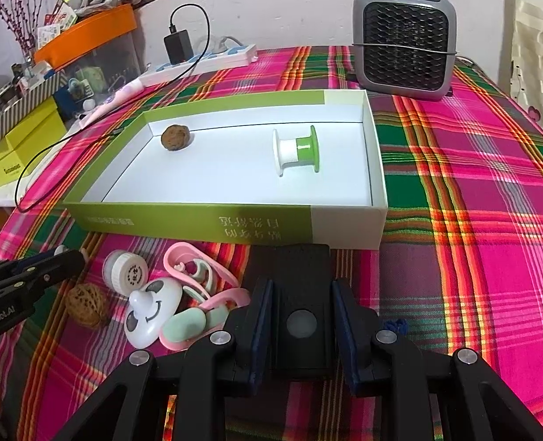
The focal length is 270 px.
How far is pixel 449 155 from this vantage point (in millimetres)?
186

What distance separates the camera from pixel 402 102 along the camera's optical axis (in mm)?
253

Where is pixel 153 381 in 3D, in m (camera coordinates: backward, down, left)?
(-0.062, 0.045, 0.035)

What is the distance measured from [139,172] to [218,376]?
22.8 cm

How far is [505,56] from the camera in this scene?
14.39 inches

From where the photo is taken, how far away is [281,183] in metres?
0.194

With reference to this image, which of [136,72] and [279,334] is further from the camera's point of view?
[136,72]

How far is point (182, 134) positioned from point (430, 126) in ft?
0.785

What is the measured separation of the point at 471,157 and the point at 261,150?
0.601 ft

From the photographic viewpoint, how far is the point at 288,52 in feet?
1.484

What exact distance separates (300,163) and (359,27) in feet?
0.589

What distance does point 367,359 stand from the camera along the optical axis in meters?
0.067

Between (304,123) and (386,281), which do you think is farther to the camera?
(304,123)

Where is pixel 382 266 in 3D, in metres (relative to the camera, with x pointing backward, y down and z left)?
(-0.138, 0.026, -0.060)

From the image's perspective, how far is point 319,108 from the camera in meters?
0.228

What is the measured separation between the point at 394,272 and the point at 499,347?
0.248ft

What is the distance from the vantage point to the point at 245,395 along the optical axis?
2.59 inches

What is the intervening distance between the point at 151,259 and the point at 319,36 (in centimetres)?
56.5

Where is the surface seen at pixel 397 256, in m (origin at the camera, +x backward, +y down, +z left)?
(-0.140, 0.021, -0.071)

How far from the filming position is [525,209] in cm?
13.7

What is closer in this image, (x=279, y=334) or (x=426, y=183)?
(x=279, y=334)

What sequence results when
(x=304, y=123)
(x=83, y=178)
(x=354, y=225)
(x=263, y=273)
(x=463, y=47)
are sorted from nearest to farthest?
(x=354, y=225)
(x=263, y=273)
(x=83, y=178)
(x=304, y=123)
(x=463, y=47)

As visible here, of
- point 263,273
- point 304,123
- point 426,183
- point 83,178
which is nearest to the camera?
point 263,273
